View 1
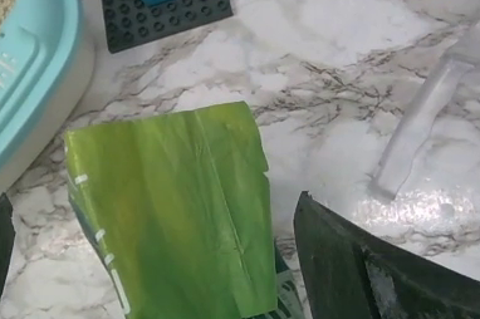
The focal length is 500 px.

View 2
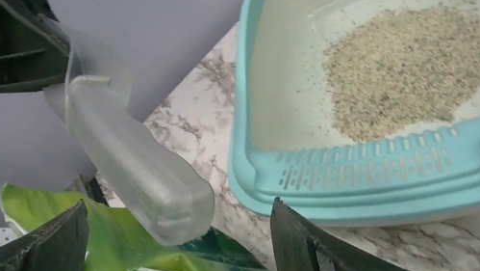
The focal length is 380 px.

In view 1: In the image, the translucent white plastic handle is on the right.
